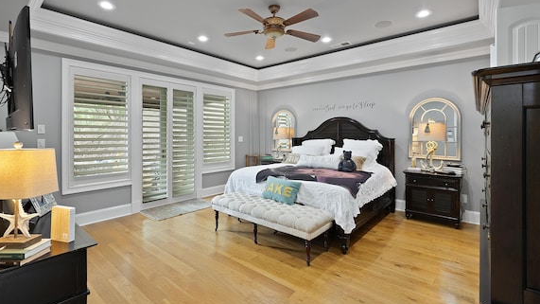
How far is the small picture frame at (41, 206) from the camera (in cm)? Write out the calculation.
Opposite edges: (33, 208), (55, 198)
Real size ≈ 20.2 cm
Apparent size = √((55 - 33)² + (208 - 198)²) = 24 px
Focal length ≈ 270 px
Depth = focal length · real size / apparent size = 270 · 20.2 / 24 = 227.2 cm
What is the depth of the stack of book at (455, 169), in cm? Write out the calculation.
Opposite edges: (441, 168), (466, 170)
Real size ≈ 36.4 cm
Apparent size = √((466 - 441)² + (170 - 168)²) = 25 px
Depth = focal length · real size / apparent size = 270 · 36.4 / 25 = 393.1 cm
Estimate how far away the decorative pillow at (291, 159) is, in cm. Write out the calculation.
Opposite edges: (282, 161), (299, 154)
Real size ≈ 35.9 cm
Apparent size = √((299 - 282)² + (161 - 154)²) = 18 px
Depth = focal length · real size / apparent size = 270 · 35.9 / 18 = 538.5 cm
